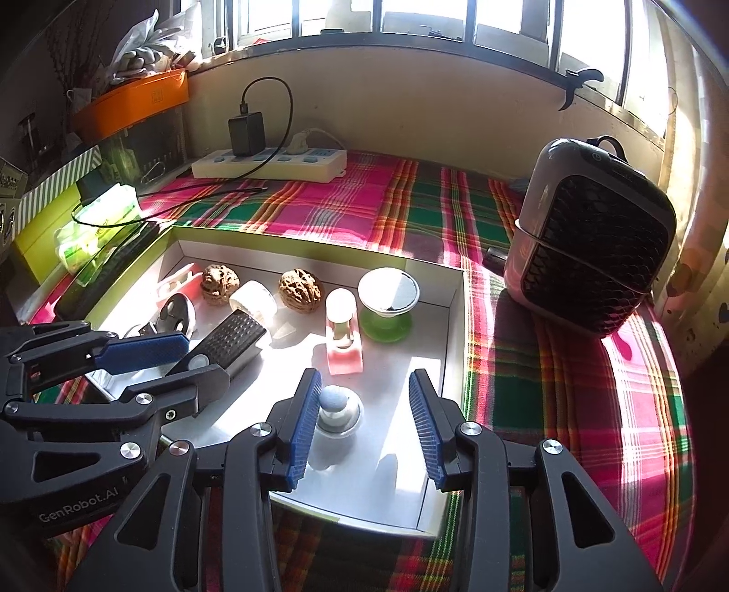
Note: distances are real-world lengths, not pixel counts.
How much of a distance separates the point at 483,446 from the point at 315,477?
85mm

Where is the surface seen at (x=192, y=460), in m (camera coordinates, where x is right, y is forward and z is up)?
(-0.049, 0.061, -0.045)

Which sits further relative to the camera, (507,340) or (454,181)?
(454,181)

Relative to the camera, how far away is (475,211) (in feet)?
0.996

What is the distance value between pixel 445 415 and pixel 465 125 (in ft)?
1.417

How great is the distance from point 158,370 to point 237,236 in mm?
113

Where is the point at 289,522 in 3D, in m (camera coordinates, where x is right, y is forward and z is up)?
(-0.034, 0.099, -0.102)

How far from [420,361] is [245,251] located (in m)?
0.149

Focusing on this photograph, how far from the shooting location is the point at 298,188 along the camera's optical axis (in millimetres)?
320

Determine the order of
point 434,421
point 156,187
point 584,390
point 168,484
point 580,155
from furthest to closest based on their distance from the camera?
1. point 156,187
2. point 584,390
3. point 580,155
4. point 434,421
5. point 168,484

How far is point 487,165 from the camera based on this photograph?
1.257 feet

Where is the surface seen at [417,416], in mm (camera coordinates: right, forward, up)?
(22, 103, -44)

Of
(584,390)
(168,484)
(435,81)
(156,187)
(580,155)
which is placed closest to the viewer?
(168,484)

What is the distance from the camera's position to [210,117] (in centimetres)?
41.3

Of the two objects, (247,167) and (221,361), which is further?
(247,167)

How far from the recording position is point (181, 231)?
20.2cm

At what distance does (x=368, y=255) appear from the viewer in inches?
6.98

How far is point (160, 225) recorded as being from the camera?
267mm

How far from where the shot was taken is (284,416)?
8.6cm

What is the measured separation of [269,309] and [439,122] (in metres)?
0.390

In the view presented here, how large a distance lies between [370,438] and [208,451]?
83 millimetres

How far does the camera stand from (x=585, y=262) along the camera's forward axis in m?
0.135

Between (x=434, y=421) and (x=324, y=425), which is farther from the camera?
(x=324, y=425)
